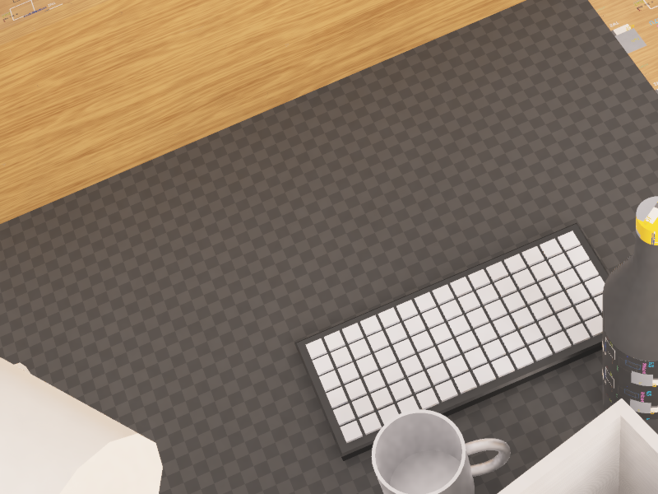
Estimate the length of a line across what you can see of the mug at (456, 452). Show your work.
Actual span ≈ 11.8 cm
Edge pixels: (372, 452), (510, 452)
Apparent span = 510 - 372 = 138 px
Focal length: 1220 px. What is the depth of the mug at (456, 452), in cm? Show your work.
Distance from the camera = focal length · actual span / apparent span = 1220 · 11.8 / 138 = 104.3 cm
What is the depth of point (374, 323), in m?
1.170
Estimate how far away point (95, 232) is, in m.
1.314
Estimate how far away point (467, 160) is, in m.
1.273
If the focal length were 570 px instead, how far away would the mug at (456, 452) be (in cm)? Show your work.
Distance from the camera = focal length · actual span / apparent span = 570 · 11.8 / 138 = 48.7 cm
